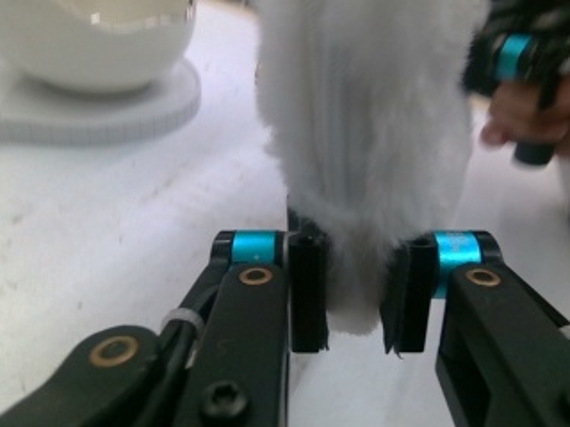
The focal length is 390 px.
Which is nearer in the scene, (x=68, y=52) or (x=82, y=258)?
(x=82, y=258)

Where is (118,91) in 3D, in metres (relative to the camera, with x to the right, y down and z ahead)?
(-0.112, -0.083, 0.269)

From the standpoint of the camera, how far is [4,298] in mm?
165

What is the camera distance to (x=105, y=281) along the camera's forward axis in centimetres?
18.0

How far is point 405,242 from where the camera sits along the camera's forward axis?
8.5 cm

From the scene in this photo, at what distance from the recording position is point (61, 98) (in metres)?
0.261

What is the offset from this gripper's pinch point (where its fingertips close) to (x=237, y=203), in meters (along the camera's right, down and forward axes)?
(-0.046, -0.013, 0.127)

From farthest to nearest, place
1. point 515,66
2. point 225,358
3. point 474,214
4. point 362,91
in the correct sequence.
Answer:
point 474,214 > point 515,66 > point 362,91 > point 225,358

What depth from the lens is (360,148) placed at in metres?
0.080

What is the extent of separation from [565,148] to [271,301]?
0.257 metres

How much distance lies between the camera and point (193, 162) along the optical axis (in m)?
0.262

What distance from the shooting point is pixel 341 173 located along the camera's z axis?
8.3 centimetres

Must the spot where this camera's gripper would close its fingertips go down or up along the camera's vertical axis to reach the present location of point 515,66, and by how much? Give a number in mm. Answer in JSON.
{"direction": "up", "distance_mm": 69}

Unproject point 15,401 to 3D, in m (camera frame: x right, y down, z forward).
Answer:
(-0.091, 0.064, 0.137)

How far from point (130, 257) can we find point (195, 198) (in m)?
0.056

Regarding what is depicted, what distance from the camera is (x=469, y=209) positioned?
0.289 metres

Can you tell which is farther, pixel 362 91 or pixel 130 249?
pixel 130 249

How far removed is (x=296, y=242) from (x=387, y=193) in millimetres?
23

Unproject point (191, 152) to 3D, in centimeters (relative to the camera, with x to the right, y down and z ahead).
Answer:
(-6.4, -4.2, 27.1)

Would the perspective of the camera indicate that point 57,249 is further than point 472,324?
Yes

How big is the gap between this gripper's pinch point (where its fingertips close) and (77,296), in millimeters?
125

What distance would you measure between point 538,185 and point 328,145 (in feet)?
1.146

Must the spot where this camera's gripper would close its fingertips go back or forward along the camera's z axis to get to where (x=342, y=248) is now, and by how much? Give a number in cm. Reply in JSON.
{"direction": "back", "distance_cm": 2.4}

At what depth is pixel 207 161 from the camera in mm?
266

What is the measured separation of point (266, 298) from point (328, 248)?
0.083 feet

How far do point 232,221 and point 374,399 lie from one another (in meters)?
0.120

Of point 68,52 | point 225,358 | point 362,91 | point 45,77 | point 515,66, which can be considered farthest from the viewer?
point 45,77
